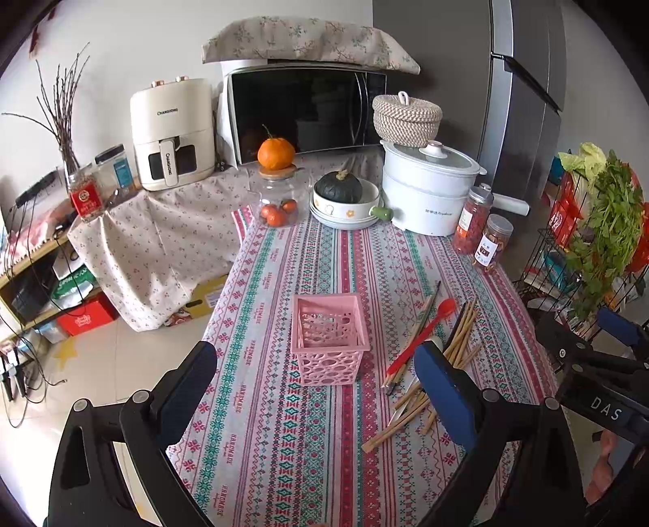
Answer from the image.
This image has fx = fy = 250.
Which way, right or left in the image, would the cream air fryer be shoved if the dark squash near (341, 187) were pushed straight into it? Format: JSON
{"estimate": "left"}
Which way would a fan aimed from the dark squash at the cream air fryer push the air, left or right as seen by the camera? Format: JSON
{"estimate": "left"}
